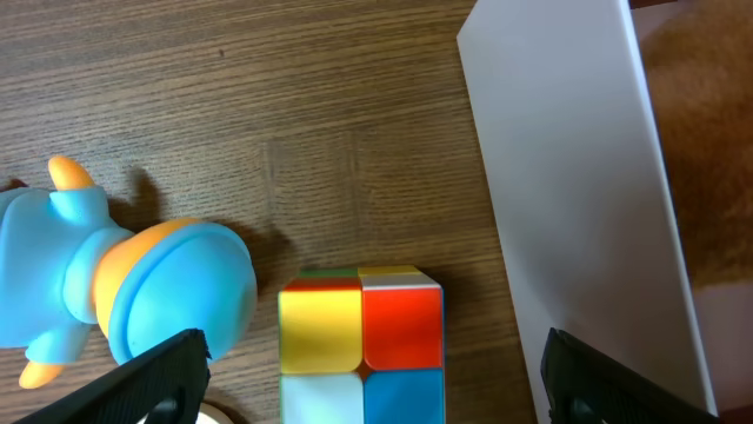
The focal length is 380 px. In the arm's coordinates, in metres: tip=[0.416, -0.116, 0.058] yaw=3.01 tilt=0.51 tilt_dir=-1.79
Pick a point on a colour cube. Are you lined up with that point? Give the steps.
Colour cube: pixel (361, 313)
Where the gripper would land: (371, 327)
Gap right in the picture: about -0.003 m
Gap up in the picture: about 0.004 m
Picture right, in the arm's axes = (cos(yaw), sin(yaw)) = (cos(3.01), sin(3.01)) = (-0.991, 0.131)
Picture up, in the arm's axes = (-sin(yaw), cos(yaw)) = (-0.131, -0.991)
Move = gap right * picture right + gap up * picture up = -0.003 * (-0.991, 0.131) + 0.004 * (-0.131, -0.991) = (0.002, -0.004) m
Target = tip + move = (0.416, -0.116) + (0.002, -0.004) = (0.418, -0.120) m
Distance to move = sqrt(0.002^2 + (-0.004)^2) = 0.004 m
Lined up (within 0.02 m)? 0.004 < 0.02, so yes
